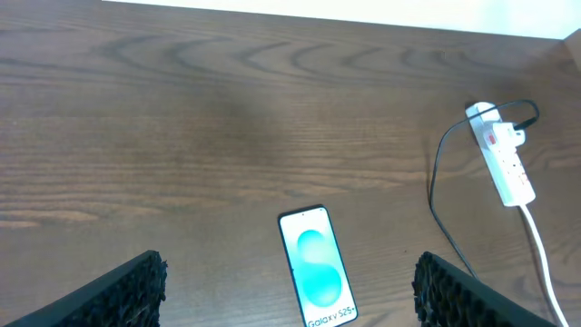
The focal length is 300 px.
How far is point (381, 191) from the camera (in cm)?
48.1
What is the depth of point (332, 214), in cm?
44.4
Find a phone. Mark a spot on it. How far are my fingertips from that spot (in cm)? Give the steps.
Where the fingertips would meet: at (289, 268), depth ≈ 9.5 cm
Phone: at (328, 305), depth ≈ 39.0 cm
Ahead = object depth - fingertip depth = 39.0 - 9.5 = 29.5 cm
Right of the fingertips ≈ 4.8 cm
Down from the fingertips ≈ 15.4 cm
Total distance = √(ahead² + right² + down²) = √(29.5² + 4.8² + 15.4²) = 33.6 cm
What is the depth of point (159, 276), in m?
0.093
